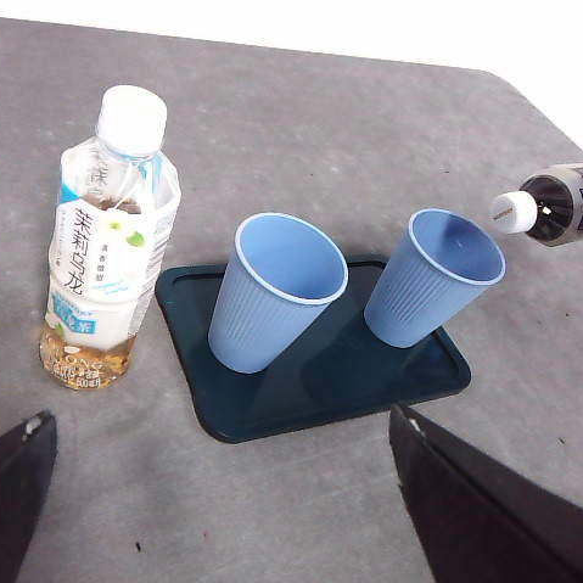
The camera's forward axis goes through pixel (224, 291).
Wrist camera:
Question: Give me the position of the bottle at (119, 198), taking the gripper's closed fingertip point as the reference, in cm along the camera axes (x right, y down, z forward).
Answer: (-5.1, -7.5, 14.3)

